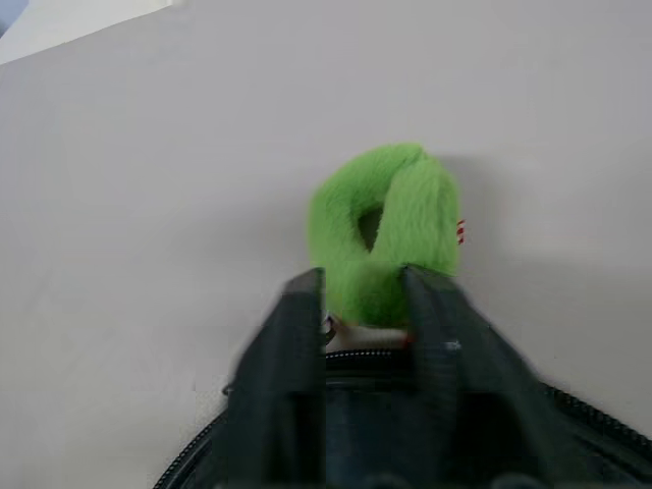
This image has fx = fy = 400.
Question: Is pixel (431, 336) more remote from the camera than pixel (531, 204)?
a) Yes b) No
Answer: b

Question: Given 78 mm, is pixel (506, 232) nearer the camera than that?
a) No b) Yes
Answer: a

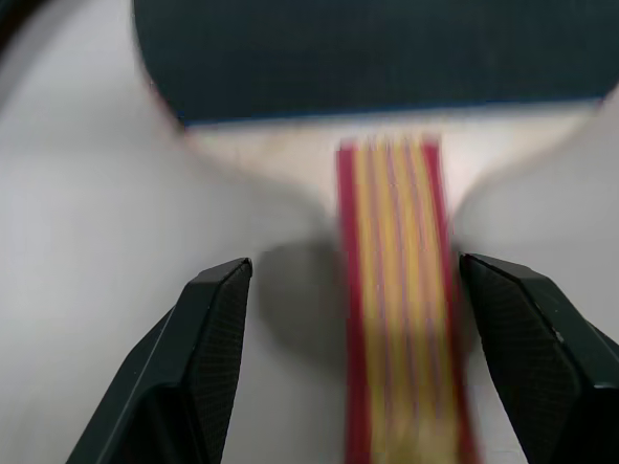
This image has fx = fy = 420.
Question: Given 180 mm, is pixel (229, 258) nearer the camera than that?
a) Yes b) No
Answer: a

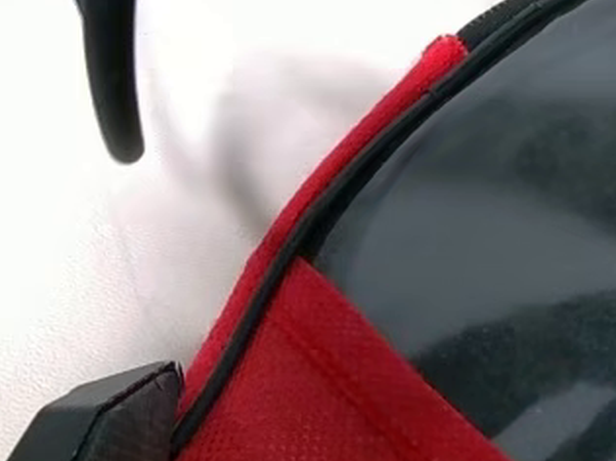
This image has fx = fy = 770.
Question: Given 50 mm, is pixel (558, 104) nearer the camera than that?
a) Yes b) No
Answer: b

